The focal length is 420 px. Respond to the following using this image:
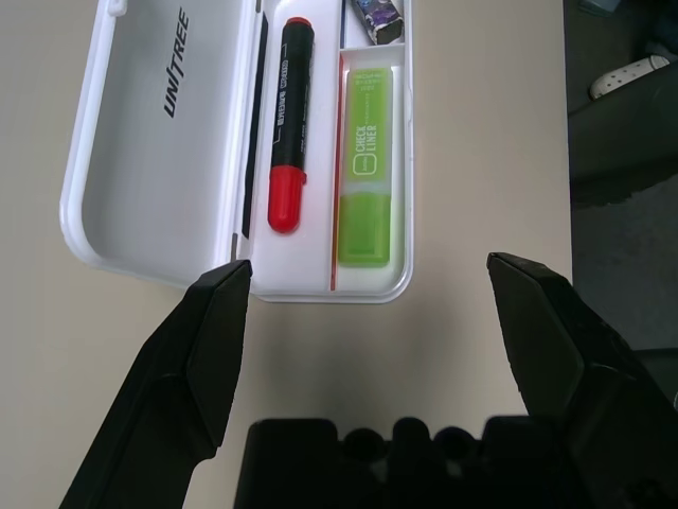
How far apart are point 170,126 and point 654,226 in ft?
3.34

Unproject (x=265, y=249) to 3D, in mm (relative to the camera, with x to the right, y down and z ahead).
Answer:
(-39, -3, 218)

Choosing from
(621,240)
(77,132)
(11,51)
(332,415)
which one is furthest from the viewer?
(621,240)

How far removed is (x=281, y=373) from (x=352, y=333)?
4.0cm

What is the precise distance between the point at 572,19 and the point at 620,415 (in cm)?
132.3

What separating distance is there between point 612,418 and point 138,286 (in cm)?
22.1

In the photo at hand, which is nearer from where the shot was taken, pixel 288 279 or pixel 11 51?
pixel 288 279

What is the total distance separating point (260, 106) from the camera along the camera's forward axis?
0.24 m

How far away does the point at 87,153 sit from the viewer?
5.33 inches

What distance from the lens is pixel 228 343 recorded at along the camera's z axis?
103mm

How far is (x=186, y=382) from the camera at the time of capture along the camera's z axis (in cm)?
7.8

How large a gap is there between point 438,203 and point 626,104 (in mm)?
276

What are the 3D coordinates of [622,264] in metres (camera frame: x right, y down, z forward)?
(0.598, 0.018, 0.875)

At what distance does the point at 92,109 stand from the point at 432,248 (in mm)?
153

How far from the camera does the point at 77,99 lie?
262mm

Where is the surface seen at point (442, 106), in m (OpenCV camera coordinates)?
(0.056, -0.081, 0.226)

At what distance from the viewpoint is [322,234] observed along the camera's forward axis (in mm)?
217

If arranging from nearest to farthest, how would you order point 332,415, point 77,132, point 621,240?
1. point 77,132
2. point 332,415
3. point 621,240

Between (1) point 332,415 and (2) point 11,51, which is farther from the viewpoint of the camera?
(2) point 11,51

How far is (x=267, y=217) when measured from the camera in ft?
0.73

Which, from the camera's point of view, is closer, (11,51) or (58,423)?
(58,423)

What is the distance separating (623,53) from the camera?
1.04 meters

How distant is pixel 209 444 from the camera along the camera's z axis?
9.0 centimetres
